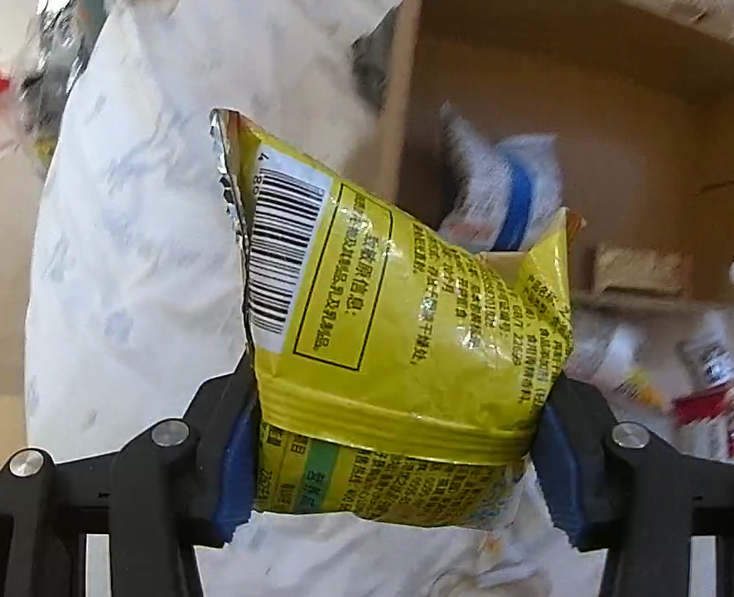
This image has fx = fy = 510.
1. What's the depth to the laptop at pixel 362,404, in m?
no laptop in view
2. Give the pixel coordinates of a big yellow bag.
404,331
